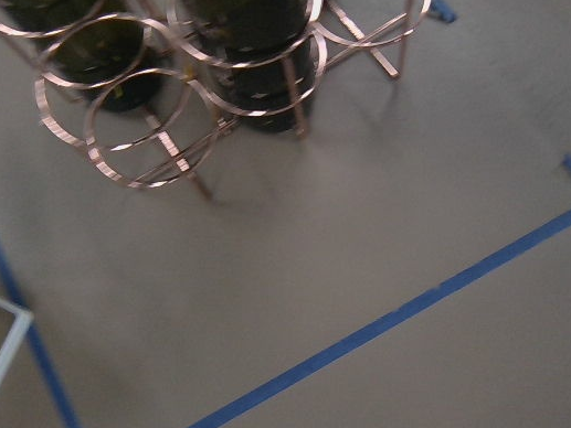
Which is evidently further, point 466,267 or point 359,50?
point 359,50

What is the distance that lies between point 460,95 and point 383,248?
0.134 metres

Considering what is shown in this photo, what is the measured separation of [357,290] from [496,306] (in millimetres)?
95

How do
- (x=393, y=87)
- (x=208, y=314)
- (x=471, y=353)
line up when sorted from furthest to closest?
(x=393, y=87) → (x=208, y=314) → (x=471, y=353)

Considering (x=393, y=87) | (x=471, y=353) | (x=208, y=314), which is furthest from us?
(x=393, y=87)

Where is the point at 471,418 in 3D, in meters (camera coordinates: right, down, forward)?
(0.121, 0.133, 0.329)

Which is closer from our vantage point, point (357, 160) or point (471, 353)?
point (471, 353)

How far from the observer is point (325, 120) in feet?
1.298

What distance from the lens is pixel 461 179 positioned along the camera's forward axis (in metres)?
0.373

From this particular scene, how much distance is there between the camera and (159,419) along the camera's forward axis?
1.138ft

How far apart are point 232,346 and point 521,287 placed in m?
0.203

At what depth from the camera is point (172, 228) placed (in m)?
0.383

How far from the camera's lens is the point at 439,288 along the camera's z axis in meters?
0.353

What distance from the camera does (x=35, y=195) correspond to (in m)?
0.400

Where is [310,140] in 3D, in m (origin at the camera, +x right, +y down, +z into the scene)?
(0.019, -0.056, 0.392)

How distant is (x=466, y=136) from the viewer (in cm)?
38.2

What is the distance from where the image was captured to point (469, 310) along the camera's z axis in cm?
34.7

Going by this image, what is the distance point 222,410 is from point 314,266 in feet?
0.382

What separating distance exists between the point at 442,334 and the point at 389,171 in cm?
12.3

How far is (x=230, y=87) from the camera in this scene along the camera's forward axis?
1.163 ft

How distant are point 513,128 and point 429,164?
0.069m

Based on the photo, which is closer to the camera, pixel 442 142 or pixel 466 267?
pixel 466 267

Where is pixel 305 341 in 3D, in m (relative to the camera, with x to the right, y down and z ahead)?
(0.014, 0.088, 0.352)
